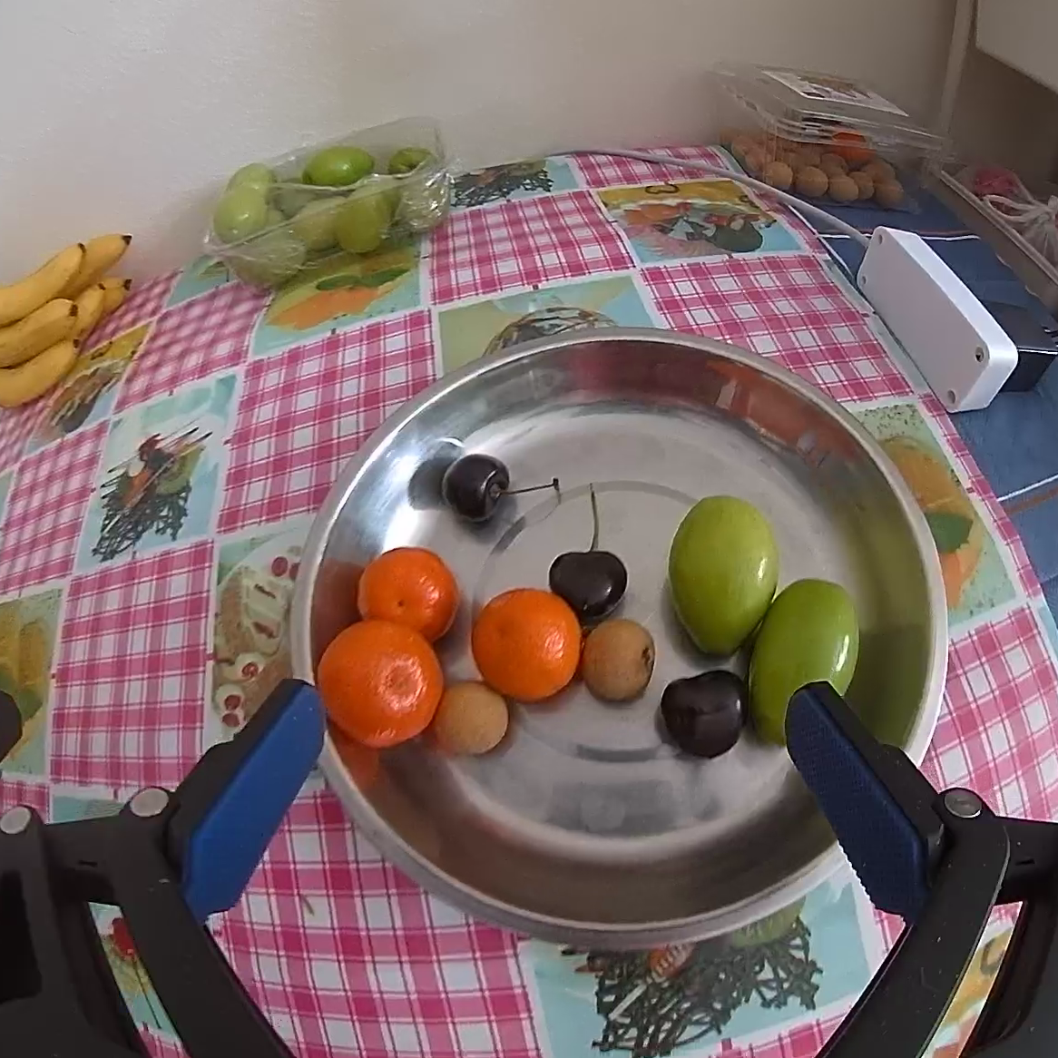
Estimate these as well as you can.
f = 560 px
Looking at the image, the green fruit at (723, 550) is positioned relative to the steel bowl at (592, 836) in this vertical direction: up.
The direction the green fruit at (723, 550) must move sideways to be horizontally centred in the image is left.
